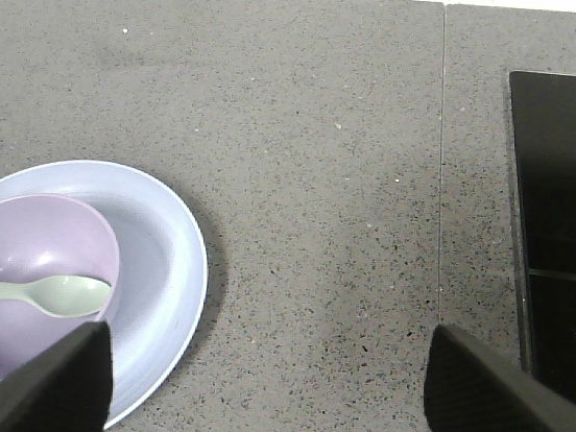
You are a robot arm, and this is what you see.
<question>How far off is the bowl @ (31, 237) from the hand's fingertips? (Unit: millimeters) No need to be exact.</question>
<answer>336 mm from the fingertips.</answer>
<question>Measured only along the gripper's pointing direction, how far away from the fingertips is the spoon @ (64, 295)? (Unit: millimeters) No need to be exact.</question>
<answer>225 mm.</answer>
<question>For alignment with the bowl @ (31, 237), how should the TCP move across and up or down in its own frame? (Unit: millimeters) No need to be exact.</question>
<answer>It's 185 mm left and 75 mm down.</answer>
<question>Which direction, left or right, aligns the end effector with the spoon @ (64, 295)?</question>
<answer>Left.</answer>
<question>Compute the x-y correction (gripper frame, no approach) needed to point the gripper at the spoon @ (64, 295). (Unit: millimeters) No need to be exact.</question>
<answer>It's 148 mm left and 101 mm down.</answer>
